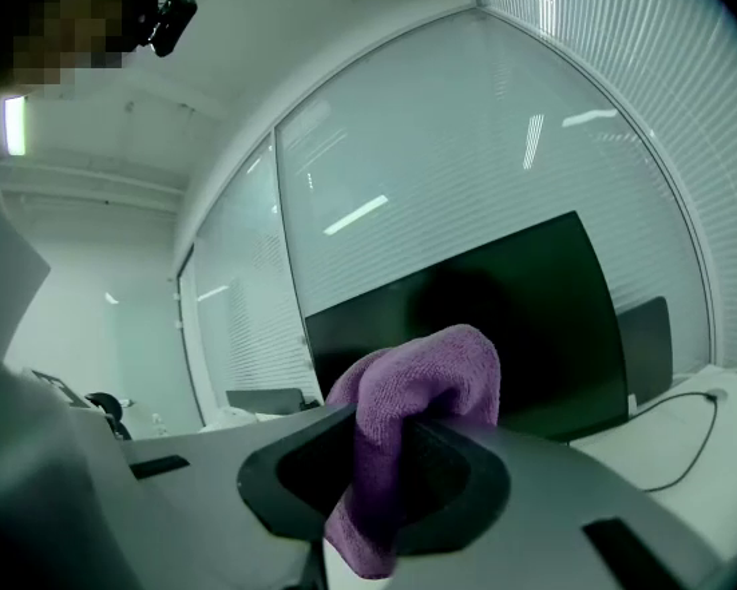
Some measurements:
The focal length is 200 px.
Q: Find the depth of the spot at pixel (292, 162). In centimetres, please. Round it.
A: The depth is 82 centimetres.
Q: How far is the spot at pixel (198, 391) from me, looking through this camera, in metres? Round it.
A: Maybe 1.63 metres.
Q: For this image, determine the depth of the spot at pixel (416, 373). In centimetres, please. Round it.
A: That's 8 centimetres.
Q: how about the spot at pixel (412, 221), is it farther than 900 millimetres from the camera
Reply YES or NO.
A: NO.
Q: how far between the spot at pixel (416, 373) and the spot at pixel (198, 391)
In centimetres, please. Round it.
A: I get 256 centimetres.
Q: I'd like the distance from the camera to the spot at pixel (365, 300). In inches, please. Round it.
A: It's 16 inches away.
